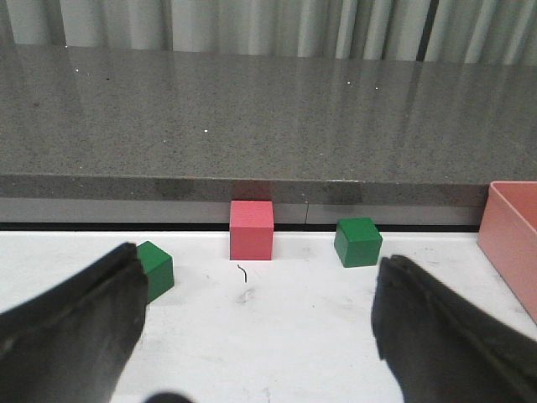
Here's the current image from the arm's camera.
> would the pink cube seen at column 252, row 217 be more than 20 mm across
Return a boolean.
true
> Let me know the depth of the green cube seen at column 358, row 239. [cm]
55 cm
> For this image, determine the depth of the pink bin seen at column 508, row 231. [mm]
551 mm
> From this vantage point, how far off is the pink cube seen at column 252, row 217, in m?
0.56 m
